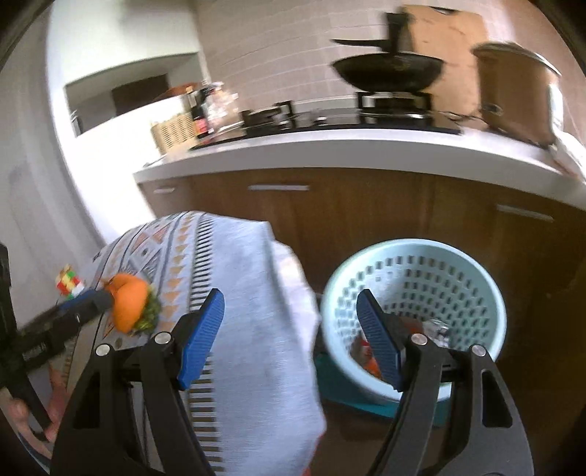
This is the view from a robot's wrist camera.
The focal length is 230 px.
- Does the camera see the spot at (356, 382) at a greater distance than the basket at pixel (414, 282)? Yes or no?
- No.
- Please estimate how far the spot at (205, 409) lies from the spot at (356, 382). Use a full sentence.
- Measured in 3D, the distance from the spot at (205, 409) to the spot at (356, 382) is 157 millimeters.
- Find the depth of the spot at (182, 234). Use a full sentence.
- Relative to the camera, the spot at (182, 234) sits at a depth of 387 millimeters.
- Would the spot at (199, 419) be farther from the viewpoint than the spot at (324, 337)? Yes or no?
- No.
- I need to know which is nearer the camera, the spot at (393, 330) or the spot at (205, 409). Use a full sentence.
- When the spot at (393, 330) and the spot at (205, 409) are compared by distance to the camera, the closer is the spot at (393, 330).
